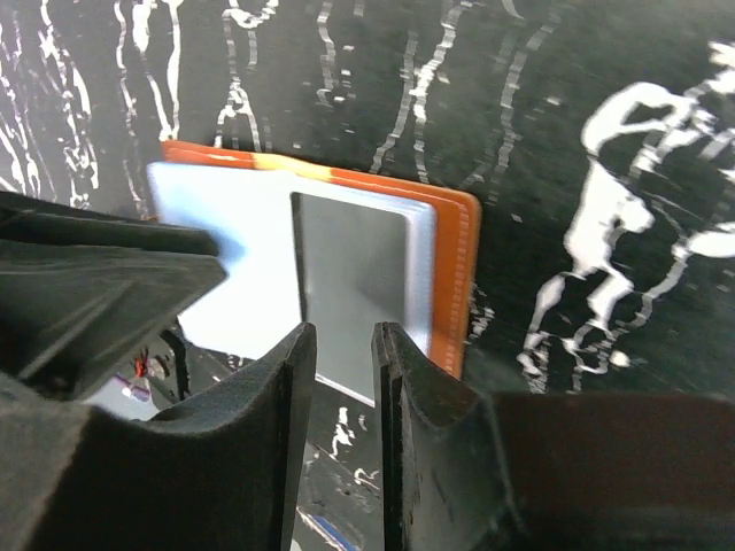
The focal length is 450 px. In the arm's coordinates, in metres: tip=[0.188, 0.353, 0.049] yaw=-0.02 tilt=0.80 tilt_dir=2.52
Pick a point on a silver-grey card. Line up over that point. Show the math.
Silver-grey card: at (350, 264)
Where the gripper would land: (389, 301)
Gap right in the picture ~ -0.017 m
Gap up in the picture ~ 0.011 m
Picture right, in the arm's axes = (cos(yaw), sin(yaw)) = (cos(-0.02), sin(-0.02)) = (1.000, -0.020)
Picture up, in the arm's axes = (-sin(yaw), cos(yaw)) = (0.020, 1.000)
Move = gap right * picture right + gap up * picture up = -0.017 * (1.000, -0.020) + 0.011 * (0.020, 1.000) = (-0.017, 0.011) m
Goal = tip + move = (0.188, 0.353) + (-0.017, 0.011) = (0.171, 0.364) m
Length of the move = sqrt((-0.017)**2 + 0.011**2) = 0.02025 m
Already lined up (within 0.02 m)? 0.02025 >= 0.02, so no
